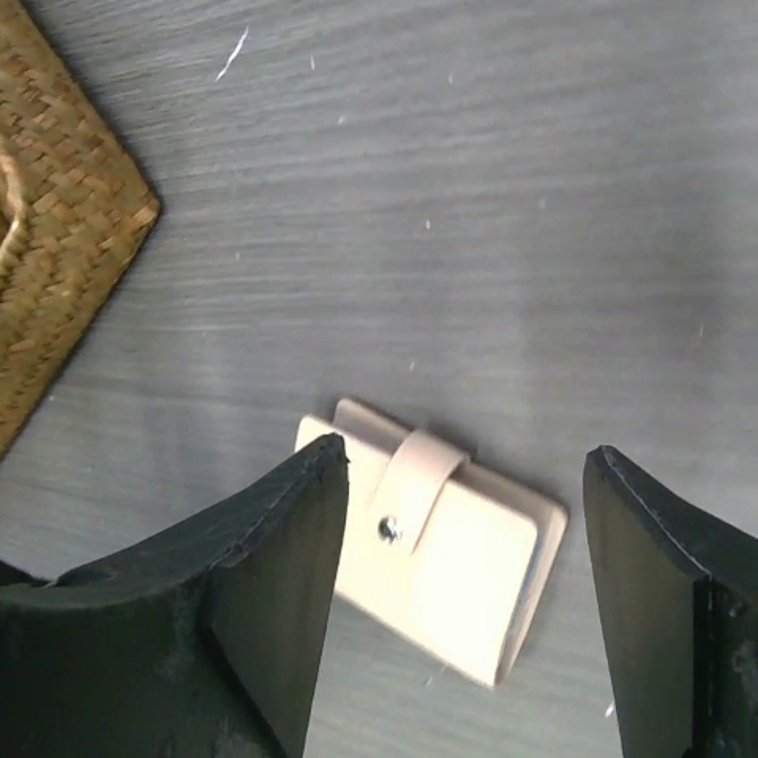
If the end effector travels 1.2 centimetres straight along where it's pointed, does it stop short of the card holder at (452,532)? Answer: Yep.
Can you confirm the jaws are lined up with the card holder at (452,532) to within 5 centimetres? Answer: Nope.
